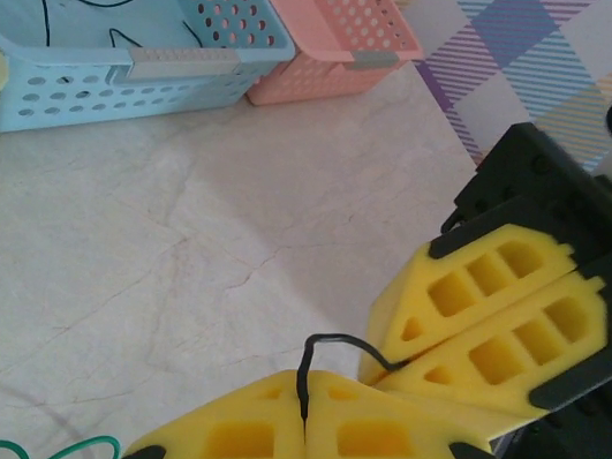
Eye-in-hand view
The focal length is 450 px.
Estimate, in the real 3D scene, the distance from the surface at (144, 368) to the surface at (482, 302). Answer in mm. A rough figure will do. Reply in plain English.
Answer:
~213 millimetres
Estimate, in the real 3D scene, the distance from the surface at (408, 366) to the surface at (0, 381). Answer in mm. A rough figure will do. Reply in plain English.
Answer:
~213 millimetres
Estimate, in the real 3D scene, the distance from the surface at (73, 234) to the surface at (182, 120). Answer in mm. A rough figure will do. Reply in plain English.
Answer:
~133 millimetres
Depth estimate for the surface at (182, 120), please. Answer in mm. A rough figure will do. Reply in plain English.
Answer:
It's about 359 millimetres away.
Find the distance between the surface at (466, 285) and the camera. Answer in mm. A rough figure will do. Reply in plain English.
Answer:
120 millimetres or so.
